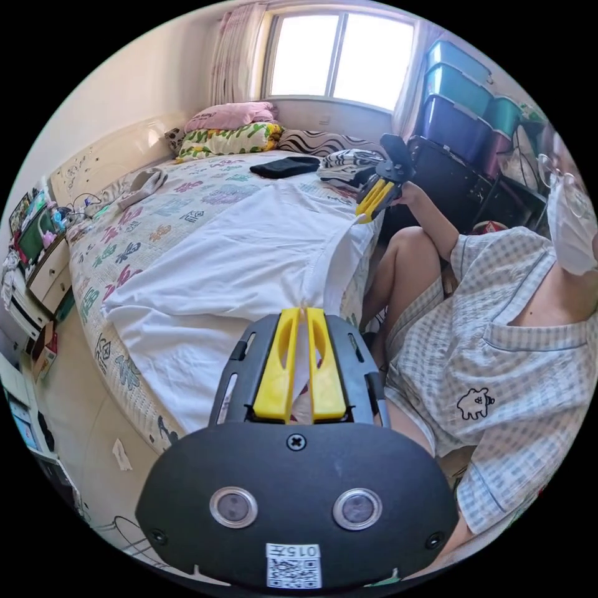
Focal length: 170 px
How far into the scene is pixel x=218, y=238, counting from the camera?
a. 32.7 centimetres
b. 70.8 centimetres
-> a.
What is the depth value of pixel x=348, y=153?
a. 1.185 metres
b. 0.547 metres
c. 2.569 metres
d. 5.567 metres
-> b.
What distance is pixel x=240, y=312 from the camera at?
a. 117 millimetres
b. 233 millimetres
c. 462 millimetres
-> b.
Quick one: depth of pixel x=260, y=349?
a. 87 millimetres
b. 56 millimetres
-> a.
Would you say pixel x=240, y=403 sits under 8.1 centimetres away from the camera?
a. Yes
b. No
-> a.
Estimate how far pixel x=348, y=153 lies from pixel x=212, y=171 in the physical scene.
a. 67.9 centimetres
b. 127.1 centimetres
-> a.
